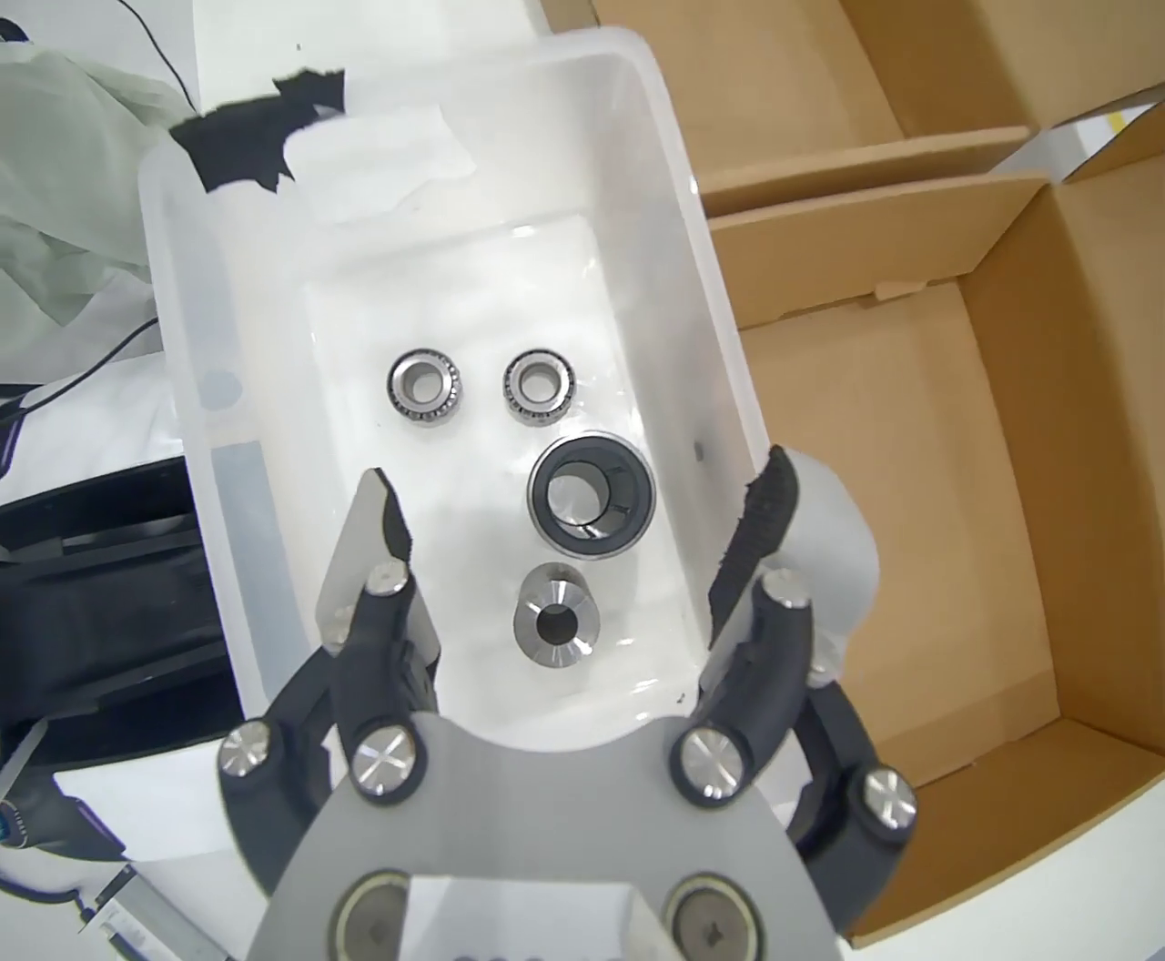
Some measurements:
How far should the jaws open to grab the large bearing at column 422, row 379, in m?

0.037

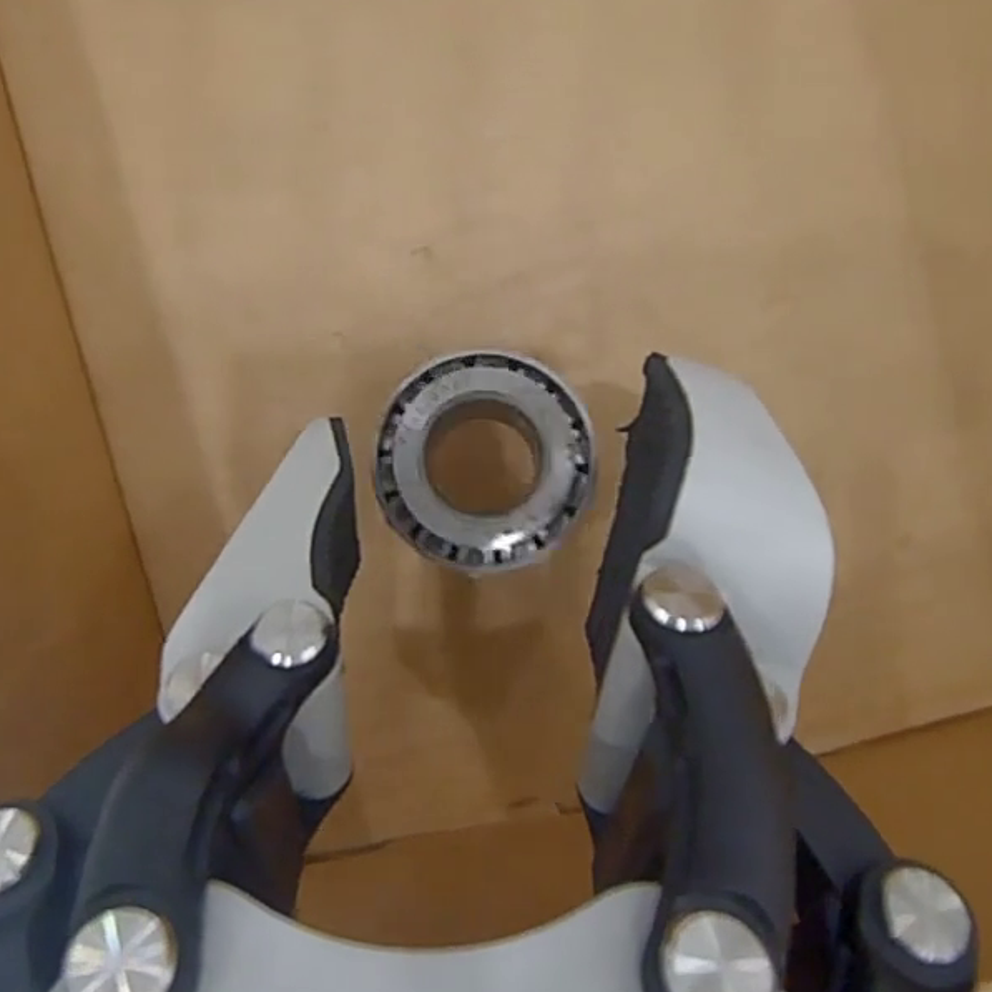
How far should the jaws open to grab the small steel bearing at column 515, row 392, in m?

0.036

